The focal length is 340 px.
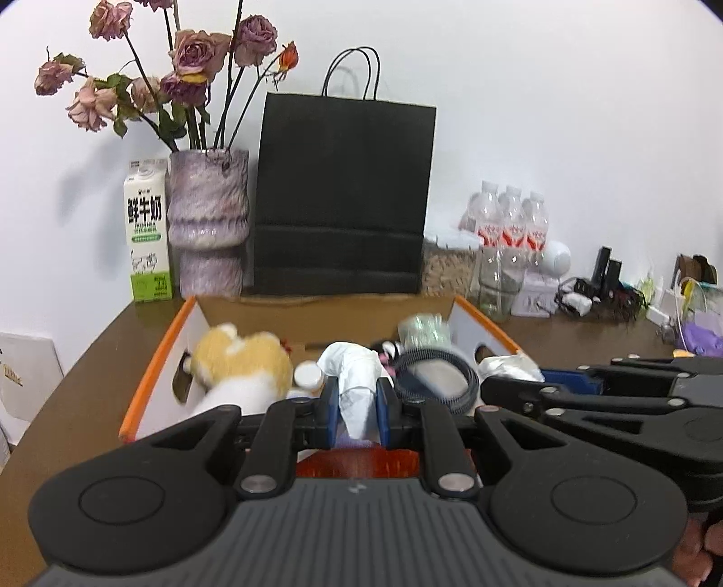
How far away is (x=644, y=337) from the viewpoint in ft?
1.734

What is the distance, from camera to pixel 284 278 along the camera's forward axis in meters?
0.504

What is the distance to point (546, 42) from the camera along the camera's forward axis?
0.484 meters

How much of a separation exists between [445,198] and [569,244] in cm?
35.6

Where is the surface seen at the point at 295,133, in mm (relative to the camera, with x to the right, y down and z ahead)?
(-89, -241, 432)

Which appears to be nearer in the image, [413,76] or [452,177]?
[413,76]

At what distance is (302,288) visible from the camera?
0.514 m

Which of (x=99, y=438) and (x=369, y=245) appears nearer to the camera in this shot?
(x=99, y=438)

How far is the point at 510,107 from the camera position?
54.6 cm

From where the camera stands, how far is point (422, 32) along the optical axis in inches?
18.37

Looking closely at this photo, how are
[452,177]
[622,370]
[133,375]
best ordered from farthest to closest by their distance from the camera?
[452,177] > [133,375] > [622,370]

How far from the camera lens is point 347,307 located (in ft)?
1.315

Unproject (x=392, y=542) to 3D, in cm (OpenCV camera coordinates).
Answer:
(0.5, 3.8, 4.3)

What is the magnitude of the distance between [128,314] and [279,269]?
0.257m

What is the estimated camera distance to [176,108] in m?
0.388

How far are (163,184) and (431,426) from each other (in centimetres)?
52.5

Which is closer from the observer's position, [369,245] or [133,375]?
[133,375]

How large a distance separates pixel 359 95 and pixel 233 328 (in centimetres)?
45.7

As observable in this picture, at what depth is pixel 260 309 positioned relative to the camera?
1.248 ft

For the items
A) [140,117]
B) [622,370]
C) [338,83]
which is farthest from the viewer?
[338,83]

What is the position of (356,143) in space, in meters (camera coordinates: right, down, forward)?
(-0.003, -0.229, 0.448)

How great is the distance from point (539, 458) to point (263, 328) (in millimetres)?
363

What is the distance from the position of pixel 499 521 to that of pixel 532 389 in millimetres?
115
